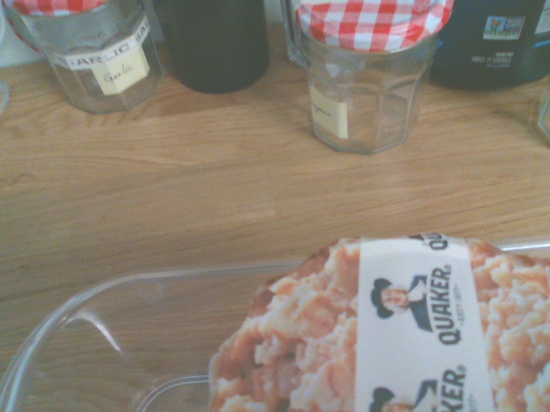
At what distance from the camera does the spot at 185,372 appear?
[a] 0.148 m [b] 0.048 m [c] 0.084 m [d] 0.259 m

d

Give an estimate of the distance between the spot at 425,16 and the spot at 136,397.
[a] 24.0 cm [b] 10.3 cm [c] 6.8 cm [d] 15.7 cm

a

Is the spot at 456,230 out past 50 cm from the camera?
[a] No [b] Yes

a

